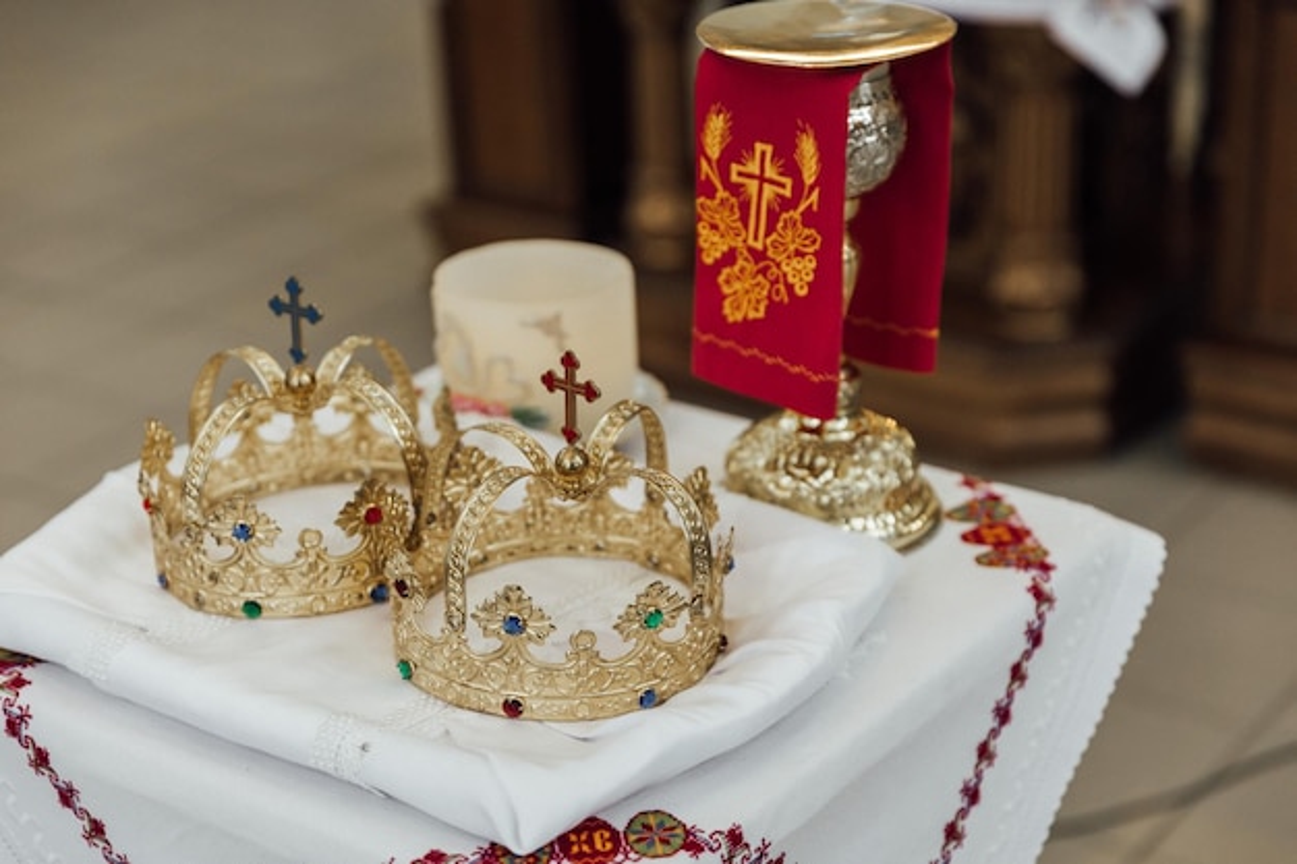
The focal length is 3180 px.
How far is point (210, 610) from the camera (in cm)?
173.4
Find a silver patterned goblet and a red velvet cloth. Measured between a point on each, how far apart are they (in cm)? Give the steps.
Silver patterned goblet: pixel (854, 438), depth ~ 186.9 cm
Red velvet cloth: pixel (804, 228), depth ~ 176.2 cm
Offset in the image plane ~ 12.1 cm
Depth offset = 186.9 - 176.2 = 10.7 cm
Straight-line distance = sqrt(offset in the image plane**2 + depth offset**2) = sqrt(12.1**2 + 10.7**2) = 16.2 cm
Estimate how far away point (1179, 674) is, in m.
2.646
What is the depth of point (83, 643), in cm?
168.3
